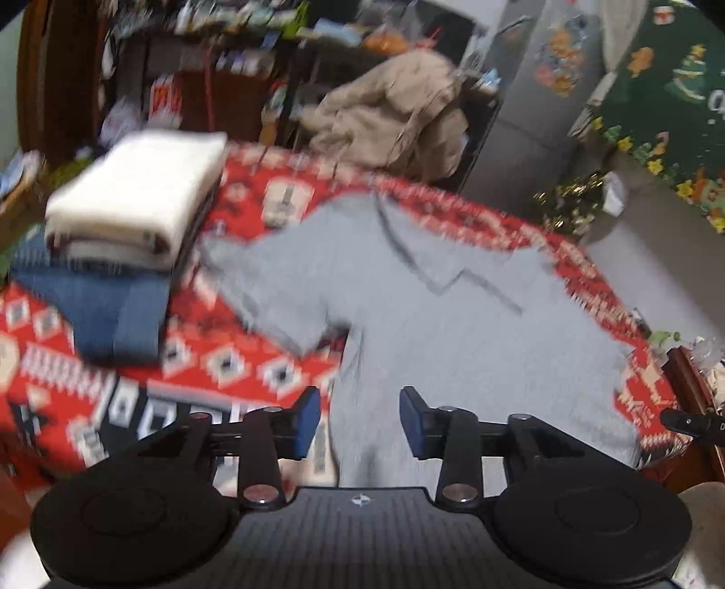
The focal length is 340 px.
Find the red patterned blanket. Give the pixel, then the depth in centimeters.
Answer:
[254, 358], 24.9 centimeters

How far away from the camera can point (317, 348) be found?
0.276 meters

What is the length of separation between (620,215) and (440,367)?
1.520 m

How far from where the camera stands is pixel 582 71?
106.0 centimetres

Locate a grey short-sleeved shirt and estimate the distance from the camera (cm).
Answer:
(431, 295), 37.3 cm

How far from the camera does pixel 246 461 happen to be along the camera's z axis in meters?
0.071

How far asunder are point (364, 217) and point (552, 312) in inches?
11.78

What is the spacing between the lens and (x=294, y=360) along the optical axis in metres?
0.260

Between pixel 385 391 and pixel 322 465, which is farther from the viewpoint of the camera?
pixel 385 391

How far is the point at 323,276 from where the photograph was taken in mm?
338

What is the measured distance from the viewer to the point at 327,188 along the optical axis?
1.622 feet

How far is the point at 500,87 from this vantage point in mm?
1287

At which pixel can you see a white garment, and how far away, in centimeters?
(136,195), 23.0 centimeters

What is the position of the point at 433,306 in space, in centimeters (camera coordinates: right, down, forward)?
(7.9, -1.0, 36.1)

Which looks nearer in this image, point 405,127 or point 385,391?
point 385,391

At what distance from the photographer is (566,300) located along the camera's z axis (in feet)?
1.532

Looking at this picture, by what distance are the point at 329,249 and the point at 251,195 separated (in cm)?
15.0

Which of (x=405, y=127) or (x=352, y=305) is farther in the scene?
(x=405, y=127)

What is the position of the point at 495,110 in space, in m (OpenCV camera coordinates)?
(0.651, -1.002, 1.325)

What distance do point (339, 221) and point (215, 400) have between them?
26.8 cm
